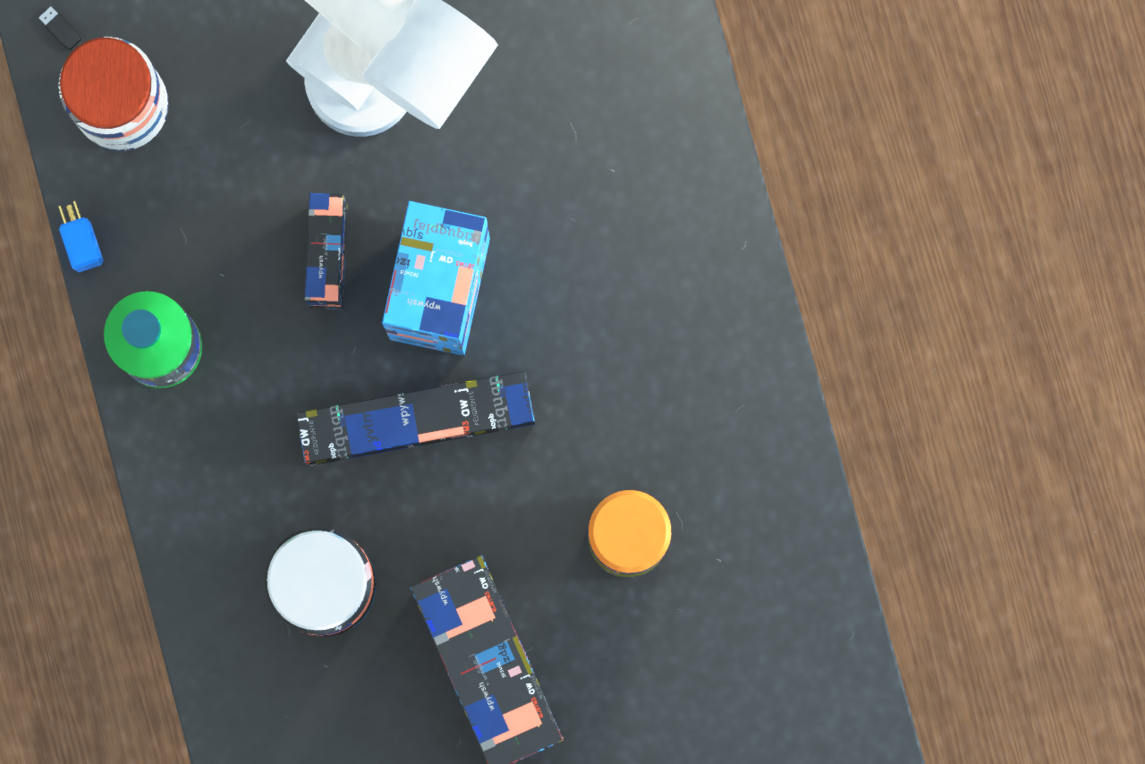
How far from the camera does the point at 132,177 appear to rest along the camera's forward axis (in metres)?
3.561

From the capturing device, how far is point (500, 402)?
350.6 cm

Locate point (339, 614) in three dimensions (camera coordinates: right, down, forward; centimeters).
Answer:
(-18.6, 18.5, 342.7)

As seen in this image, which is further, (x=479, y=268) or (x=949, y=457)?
(x=949, y=457)

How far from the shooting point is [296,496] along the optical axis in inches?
139.36

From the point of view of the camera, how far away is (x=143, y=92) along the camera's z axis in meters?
3.437

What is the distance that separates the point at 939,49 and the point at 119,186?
98.3 centimetres

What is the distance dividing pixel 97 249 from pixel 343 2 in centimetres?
50.1

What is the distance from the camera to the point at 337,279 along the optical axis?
3.480m

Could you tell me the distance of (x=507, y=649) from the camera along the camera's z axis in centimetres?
343.7

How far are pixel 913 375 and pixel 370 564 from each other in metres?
0.859

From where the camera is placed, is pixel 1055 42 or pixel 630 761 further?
pixel 1055 42

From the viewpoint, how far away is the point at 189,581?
3534 mm

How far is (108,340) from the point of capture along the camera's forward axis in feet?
11.249

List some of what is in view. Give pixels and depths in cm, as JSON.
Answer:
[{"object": "jar", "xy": [320, 581], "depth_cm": 342.9}, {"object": "charger", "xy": [80, 241], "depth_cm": 352.5}]

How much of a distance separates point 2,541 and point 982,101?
1045 millimetres

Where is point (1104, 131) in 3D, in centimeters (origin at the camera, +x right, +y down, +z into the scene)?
(51.9, -24.4, 418.6)
